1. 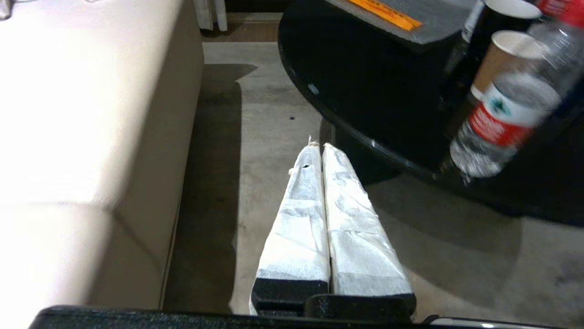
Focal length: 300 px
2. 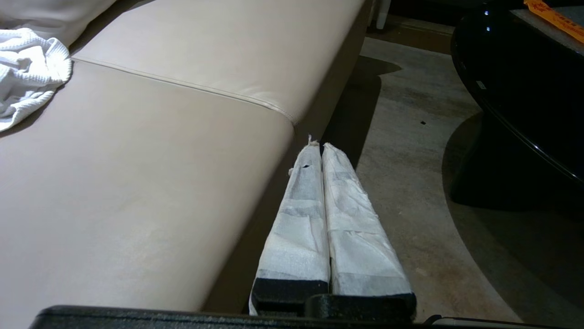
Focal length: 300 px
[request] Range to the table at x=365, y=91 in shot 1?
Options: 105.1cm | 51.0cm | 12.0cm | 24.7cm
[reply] 51.0cm
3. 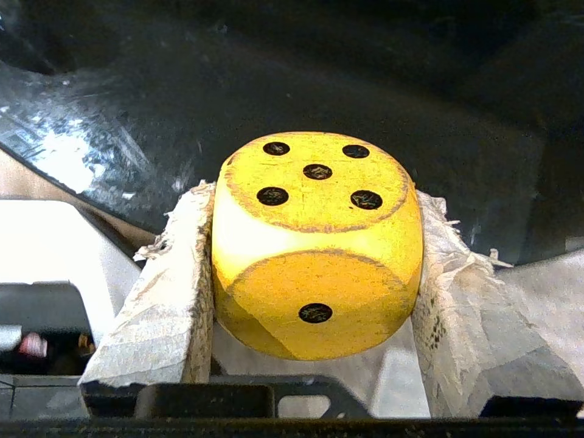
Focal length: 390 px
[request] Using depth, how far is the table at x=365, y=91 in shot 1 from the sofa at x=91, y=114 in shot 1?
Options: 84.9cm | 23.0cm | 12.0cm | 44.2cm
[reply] 44.2cm
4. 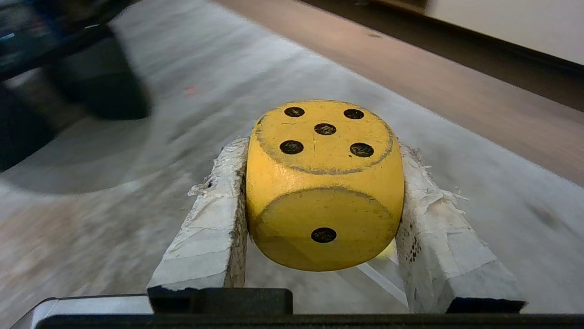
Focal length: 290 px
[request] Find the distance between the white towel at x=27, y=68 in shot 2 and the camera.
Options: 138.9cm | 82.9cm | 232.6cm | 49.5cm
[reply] 49.5cm
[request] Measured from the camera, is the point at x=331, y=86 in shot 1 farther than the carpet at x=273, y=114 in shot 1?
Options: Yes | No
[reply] No
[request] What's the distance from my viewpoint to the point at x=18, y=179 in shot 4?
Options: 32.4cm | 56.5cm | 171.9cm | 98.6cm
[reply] 98.6cm
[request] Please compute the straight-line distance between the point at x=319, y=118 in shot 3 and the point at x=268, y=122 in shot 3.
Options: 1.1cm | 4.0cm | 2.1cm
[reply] 4.0cm
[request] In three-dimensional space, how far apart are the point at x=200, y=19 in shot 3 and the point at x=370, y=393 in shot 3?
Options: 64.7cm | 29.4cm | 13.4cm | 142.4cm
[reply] 64.7cm
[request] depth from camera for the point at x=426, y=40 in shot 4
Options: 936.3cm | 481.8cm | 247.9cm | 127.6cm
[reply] 127.6cm
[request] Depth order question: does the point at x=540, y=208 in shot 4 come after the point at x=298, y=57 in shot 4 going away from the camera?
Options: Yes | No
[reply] No
